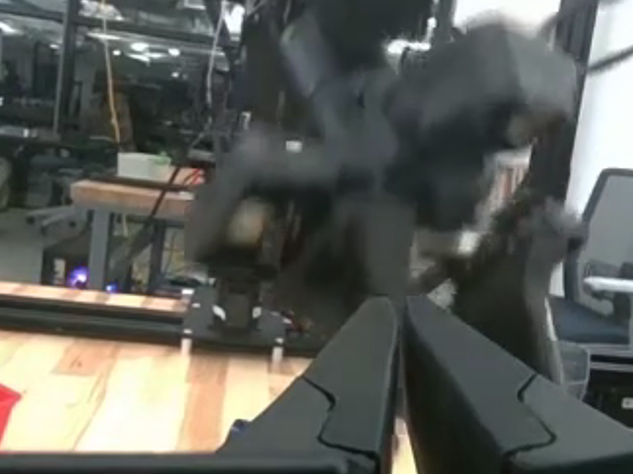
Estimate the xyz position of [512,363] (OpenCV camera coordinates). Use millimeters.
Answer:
(24, 16, 78)

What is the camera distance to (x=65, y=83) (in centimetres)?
382.7

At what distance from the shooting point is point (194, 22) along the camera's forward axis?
3855mm

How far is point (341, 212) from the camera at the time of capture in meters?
0.212

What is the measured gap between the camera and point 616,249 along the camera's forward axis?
241.8 cm

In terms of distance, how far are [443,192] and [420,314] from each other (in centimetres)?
16.1

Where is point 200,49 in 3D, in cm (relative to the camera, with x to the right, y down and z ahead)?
(-70.5, -114.6, 387.5)

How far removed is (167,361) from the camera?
0.714 metres

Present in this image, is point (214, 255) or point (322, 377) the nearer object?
point (322, 377)

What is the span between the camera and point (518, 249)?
273 millimetres

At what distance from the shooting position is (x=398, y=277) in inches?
8.48

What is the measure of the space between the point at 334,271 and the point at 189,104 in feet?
12.580

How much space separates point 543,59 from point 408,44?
58 mm

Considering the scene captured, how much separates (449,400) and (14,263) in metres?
3.997

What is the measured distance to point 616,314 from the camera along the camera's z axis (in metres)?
2.328

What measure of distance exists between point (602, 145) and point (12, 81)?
346.8 cm

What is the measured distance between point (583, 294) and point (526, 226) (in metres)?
2.384

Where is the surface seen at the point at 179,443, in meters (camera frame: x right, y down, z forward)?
(-0.115, 0.174, 0.548)

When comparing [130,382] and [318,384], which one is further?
[130,382]

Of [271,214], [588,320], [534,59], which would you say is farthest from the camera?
[588,320]

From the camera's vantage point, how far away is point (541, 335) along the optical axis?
0.851 feet

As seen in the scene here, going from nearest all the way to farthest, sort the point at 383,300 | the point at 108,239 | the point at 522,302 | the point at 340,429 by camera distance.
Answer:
the point at 340,429, the point at 383,300, the point at 522,302, the point at 108,239

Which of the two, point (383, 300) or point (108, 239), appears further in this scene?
point (108, 239)
